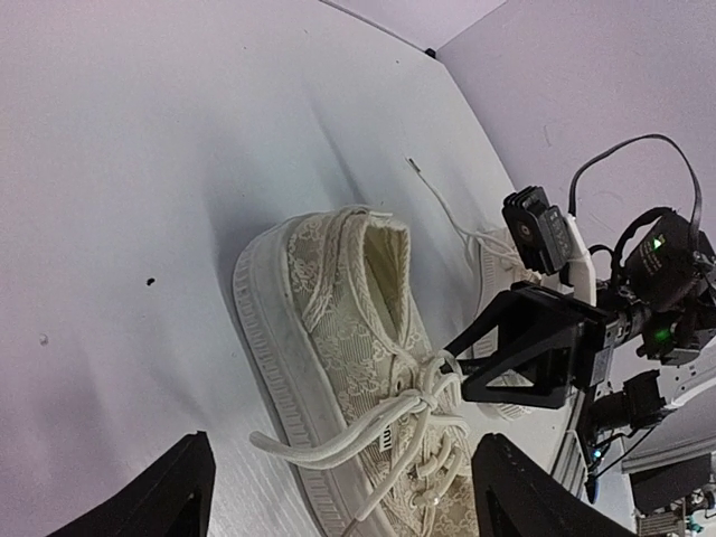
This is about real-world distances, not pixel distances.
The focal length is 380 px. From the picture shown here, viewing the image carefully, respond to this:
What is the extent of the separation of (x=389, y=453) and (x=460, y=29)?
0.866 m

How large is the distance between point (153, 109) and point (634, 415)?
0.702 metres

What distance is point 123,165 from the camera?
178mm

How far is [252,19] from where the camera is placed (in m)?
0.316

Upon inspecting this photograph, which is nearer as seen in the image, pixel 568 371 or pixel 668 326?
pixel 568 371

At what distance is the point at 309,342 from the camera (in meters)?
0.167

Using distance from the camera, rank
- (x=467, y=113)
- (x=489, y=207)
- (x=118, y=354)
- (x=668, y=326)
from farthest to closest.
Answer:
(x=467, y=113) → (x=489, y=207) → (x=668, y=326) → (x=118, y=354)

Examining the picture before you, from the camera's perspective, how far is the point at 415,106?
0.497 metres

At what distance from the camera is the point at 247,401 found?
18.0 cm

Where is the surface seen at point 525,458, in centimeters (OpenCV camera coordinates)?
(4.2, 4.6, 7.5)

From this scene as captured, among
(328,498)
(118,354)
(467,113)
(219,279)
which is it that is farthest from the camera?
(467,113)

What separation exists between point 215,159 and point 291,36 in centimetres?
21.7

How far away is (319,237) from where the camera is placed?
17.0 centimetres

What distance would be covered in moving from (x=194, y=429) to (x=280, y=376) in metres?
0.050

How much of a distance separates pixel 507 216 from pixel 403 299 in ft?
0.334

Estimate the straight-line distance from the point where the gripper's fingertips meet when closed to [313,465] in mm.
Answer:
48

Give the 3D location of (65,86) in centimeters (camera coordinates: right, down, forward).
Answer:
(-16.5, -10.2, 16.4)

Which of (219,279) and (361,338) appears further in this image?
(219,279)

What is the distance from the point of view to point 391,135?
40.5 cm

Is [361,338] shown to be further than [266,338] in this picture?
No

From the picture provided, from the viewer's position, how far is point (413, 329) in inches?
7.54

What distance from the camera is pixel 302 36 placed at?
368 mm

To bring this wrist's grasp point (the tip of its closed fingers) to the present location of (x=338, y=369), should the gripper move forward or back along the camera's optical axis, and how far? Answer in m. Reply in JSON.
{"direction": "forward", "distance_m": 0.069}

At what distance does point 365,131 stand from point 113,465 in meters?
0.347

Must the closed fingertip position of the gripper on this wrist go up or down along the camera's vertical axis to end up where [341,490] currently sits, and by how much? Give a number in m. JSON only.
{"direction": "down", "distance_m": 0.059}

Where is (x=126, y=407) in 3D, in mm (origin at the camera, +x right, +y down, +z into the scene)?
(-96, 63, 138)

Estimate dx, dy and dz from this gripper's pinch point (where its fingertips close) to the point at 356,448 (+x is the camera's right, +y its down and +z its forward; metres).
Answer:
(0.003, 0.020, 0.041)
